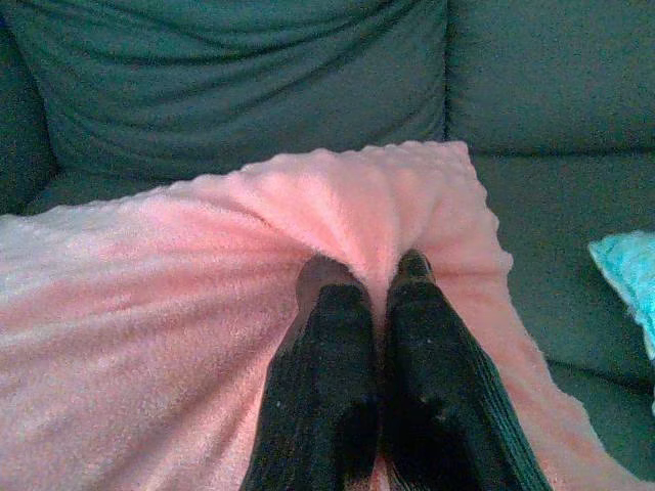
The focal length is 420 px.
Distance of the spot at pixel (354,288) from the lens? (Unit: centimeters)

Depth: 7.6 cm.

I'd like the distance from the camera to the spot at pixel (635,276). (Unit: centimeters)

It's about 31.7 cm away.

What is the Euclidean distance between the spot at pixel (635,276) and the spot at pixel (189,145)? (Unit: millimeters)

About 424 mm, straight-line.

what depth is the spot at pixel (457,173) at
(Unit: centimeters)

14.8 cm.

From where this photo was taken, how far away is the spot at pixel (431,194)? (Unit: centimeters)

Estimated at 12.0 cm.

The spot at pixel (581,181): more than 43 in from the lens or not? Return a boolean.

False

